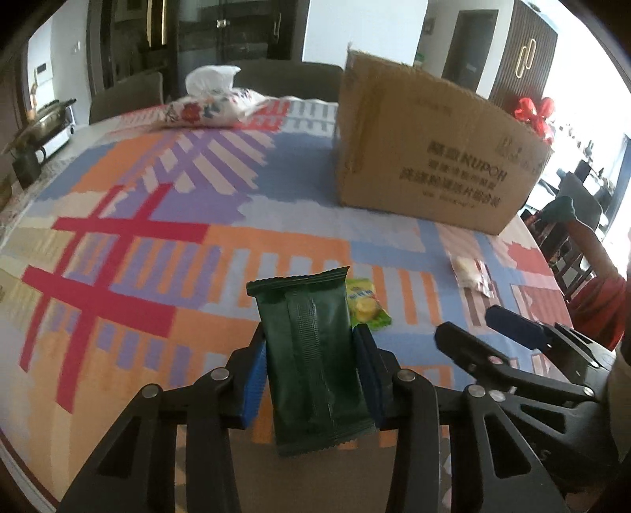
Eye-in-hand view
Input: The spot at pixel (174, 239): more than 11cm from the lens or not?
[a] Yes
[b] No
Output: a
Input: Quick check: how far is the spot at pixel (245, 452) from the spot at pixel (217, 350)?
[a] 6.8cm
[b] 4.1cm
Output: a
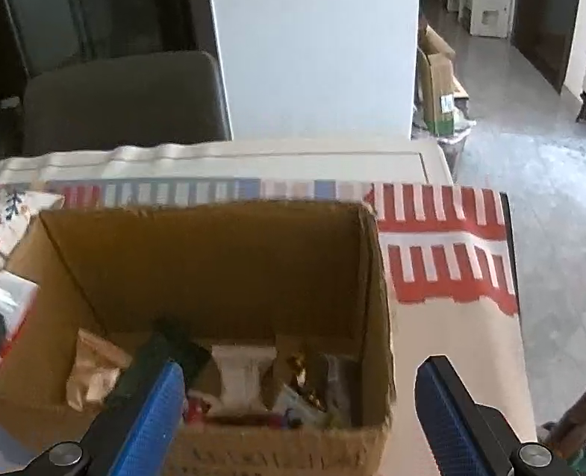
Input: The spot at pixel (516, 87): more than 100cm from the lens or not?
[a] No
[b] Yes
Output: b
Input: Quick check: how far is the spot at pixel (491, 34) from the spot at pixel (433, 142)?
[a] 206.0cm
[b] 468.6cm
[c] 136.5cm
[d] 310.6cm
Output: d
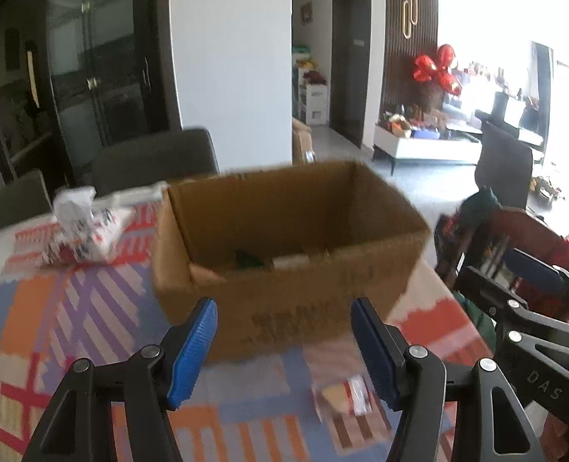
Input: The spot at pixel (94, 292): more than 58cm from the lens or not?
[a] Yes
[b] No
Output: b
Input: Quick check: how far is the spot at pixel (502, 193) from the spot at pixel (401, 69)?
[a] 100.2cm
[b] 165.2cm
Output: b
